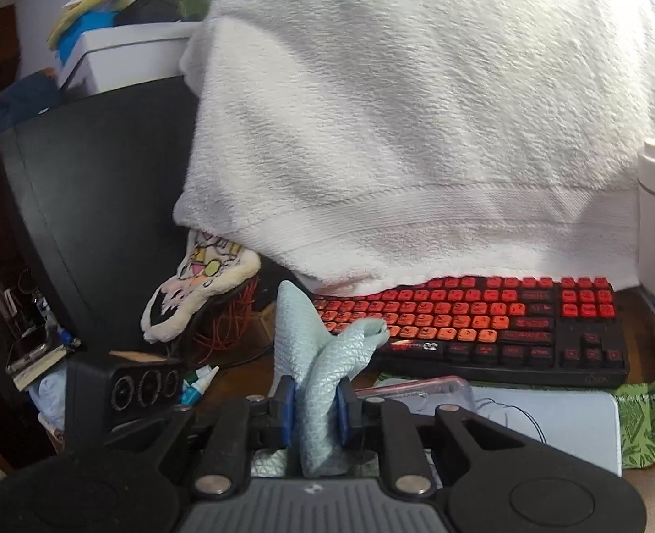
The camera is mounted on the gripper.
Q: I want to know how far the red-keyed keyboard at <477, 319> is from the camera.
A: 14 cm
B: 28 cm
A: B
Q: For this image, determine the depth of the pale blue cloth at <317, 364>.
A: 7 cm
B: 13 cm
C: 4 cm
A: B
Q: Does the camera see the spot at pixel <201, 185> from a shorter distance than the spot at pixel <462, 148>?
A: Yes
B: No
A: B
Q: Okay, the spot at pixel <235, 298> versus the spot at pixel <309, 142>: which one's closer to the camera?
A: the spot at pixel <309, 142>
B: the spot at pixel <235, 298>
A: A
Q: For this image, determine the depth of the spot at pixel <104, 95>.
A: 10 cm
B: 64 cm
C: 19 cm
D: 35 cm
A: D
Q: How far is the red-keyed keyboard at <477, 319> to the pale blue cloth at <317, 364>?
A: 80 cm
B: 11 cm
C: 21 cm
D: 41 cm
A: C
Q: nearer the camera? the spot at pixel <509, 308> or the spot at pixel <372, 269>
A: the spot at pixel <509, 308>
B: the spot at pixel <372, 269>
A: A
